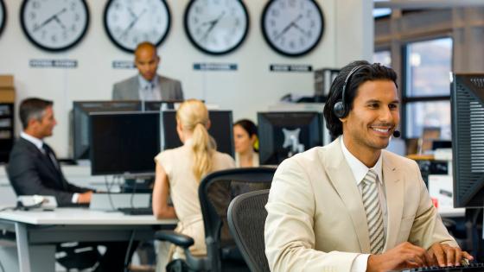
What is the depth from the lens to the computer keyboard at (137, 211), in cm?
486.3
